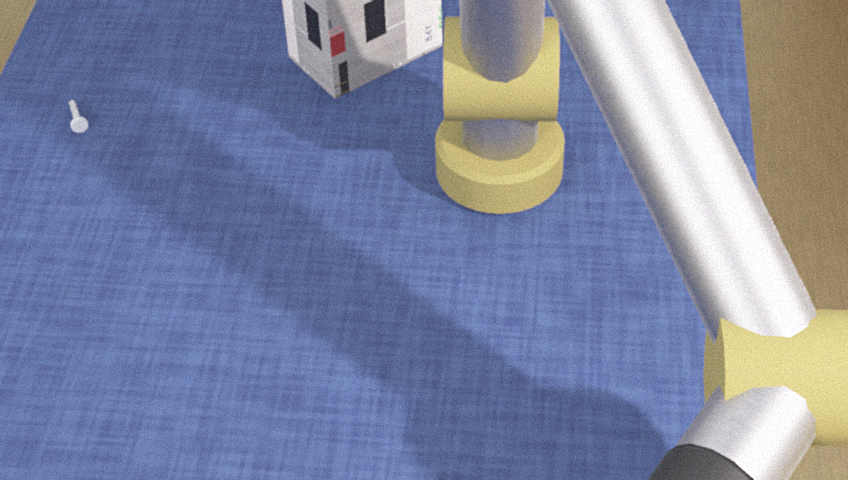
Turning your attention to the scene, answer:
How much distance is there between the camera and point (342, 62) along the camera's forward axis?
39.64 inches

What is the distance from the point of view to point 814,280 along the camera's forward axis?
178.7 centimetres

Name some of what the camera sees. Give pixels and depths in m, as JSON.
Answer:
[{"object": "bolt", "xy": [77, 120], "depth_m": 0.999}]

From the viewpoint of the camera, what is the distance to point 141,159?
986 millimetres

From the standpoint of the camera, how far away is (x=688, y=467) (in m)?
0.62

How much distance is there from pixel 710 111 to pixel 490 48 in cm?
20.5

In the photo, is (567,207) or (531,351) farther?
(567,207)

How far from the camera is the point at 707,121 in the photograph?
0.66 m

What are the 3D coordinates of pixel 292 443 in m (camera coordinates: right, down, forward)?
(-0.077, 0.119, 0.812)

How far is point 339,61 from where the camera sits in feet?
3.29

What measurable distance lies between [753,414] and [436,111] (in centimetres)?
43.9

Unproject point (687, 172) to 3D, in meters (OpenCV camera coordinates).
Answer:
(0.125, -0.032, 0.657)

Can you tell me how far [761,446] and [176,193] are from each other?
48.1 centimetres

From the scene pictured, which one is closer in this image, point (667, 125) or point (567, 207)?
point (667, 125)

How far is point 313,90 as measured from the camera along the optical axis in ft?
3.39

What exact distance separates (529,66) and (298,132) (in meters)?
0.21

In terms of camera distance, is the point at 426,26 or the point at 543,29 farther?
the point at 426,26

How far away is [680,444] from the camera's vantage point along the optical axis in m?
0.64
